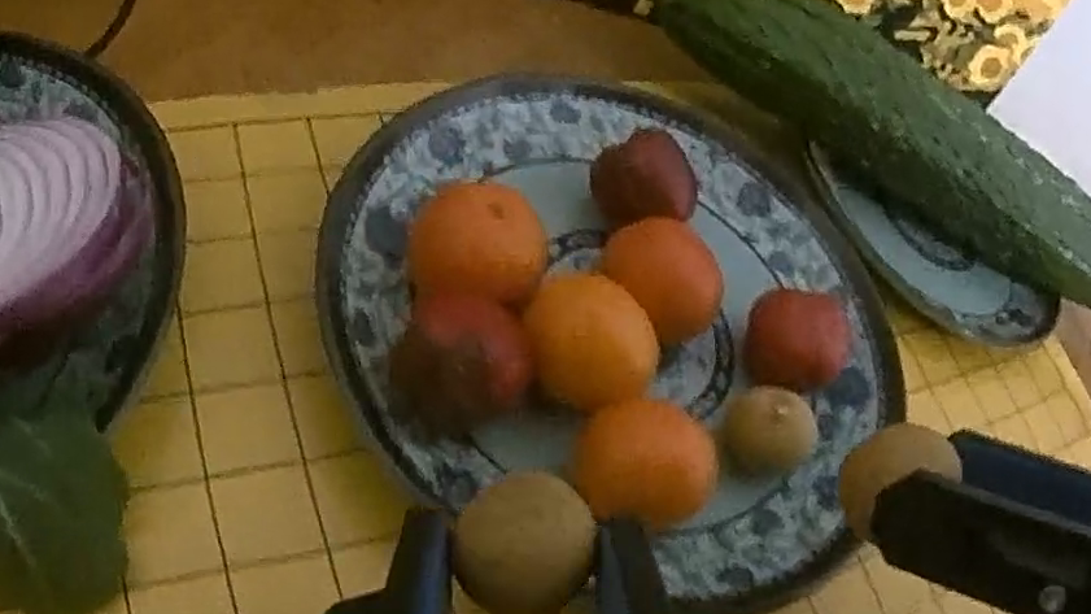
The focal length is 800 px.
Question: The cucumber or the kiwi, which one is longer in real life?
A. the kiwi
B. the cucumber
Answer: B

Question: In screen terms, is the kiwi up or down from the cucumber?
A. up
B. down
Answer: B

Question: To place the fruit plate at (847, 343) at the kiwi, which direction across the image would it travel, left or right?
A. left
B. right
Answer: A

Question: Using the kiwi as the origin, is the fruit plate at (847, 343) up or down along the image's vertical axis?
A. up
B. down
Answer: A

